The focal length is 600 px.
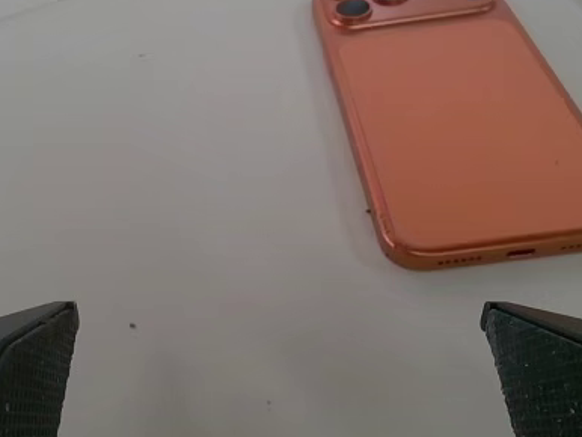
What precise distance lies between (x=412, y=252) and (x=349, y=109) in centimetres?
6.7

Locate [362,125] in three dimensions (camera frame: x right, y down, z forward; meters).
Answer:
(0.024, -0.031, 0.210)

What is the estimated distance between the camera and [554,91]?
0.220 m

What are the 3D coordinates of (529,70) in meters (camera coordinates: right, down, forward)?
(0.085, -0.053, 0.229)

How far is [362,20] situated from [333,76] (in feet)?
0.109

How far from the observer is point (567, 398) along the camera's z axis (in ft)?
0.266

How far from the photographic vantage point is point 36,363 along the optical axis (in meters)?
0.078

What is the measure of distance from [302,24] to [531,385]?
8.62 inches

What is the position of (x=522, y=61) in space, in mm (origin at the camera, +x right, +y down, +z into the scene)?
(84, -57, 234)

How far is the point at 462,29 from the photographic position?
251 mm

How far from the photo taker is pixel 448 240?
6.84 inches

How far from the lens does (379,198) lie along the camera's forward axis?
0.186 meters

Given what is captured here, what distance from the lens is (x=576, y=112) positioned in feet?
0.695

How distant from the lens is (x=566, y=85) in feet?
0.773

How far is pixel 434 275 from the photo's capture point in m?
0.177
